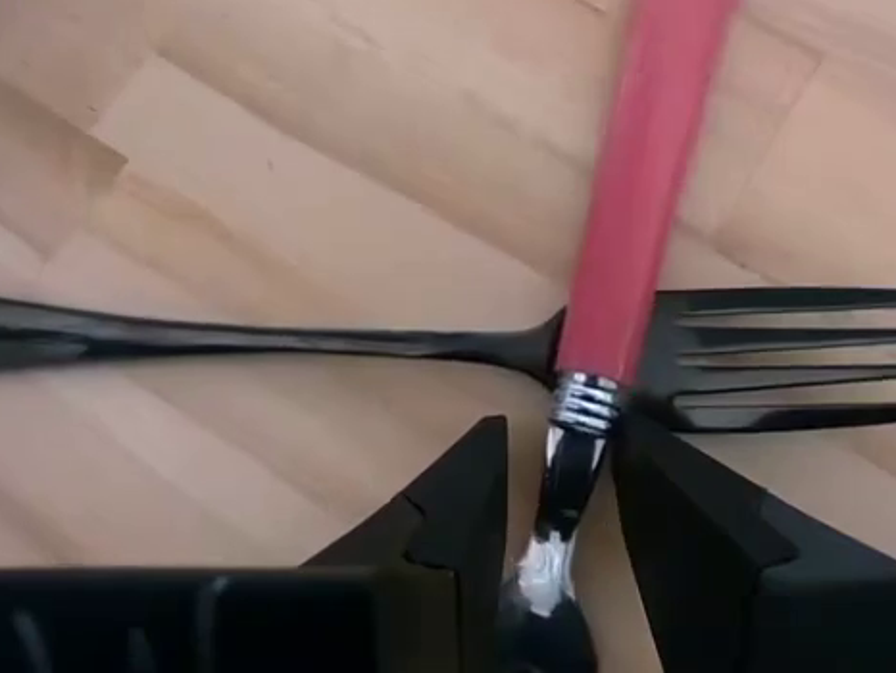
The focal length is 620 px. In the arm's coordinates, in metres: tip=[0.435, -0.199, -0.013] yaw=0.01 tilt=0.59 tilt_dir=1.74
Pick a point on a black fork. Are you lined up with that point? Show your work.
Black fork: at (664, 358)
Spot straight below the gripper: (569, 436)
Offset right in the image ≈ 0.015 m
Offset up in the image ≈ 0.011 m
Image right, in the arm's axes = (cos(yaw), sin(yaw)) = (cos(0.01), sin(0.01)) = (1.000, 0.010)
Image up, in the arm's axes = (-sin(yaw), cos(yaw)) = (-0.010, 1.000)
Move = offset right × image right + offset up × image up = 0.015 × (1.000, 0.010) + 0.011 × (-0.010, 1.000) = (0.015, 0.011) m
Goal = tip + move = (0.435, -0.199) + (0.015, 0.011) = (0.450, -0.188) m
Length of the move = √(0.015² + 0.011²) = 0.019 m
Lined up (within 0.02 m)? 0.019 < 0.02, so yes
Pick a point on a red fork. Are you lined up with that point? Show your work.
Red fork: at (639, 193)
Spot straight below the gripper: (569, 436)
Offset right in the image ≈ 0.012 m
Offset up in the image ≈ 0.036 m
Image right, in the arm's axes = (cos(yaw), sin(yaw)) = (cos(0.01), sin(0.01)) = (1.000, 0.010)
Image up, in the arm's axes = (-sin(yaw), cos(yaw)) = (-0.010, 1.000)
Move = offset right × image right + offset up × image up = 0.012 × (1.000, 0.010) + 0.036 × (-0.010, 1.000) = (0.012, 0.036) m
Goal = tip + move = (0.435, -0.199) + (0.012, 0.036) = (0.447, -0.163) m
Length of the move = √(0.012² + 0.036²) = 0.038 m
Lined up (within 0.02 m)? 0.038 ≥ 0.02, so no
